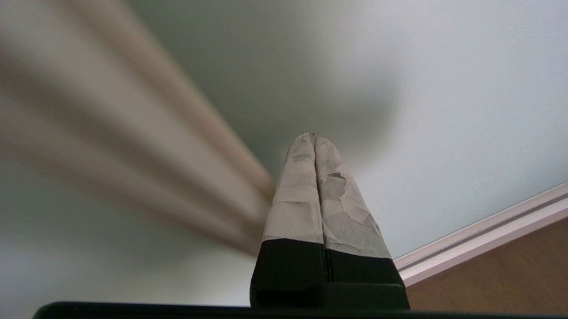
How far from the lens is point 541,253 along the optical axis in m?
0.616

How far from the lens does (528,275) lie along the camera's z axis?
60.4 centimetres

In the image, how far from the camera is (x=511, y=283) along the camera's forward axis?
1.985ft

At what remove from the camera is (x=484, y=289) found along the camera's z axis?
612mm

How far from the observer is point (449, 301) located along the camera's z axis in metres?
0.619

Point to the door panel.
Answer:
(444, 88)

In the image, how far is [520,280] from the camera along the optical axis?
604 mm

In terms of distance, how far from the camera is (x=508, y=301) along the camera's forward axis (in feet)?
1.949
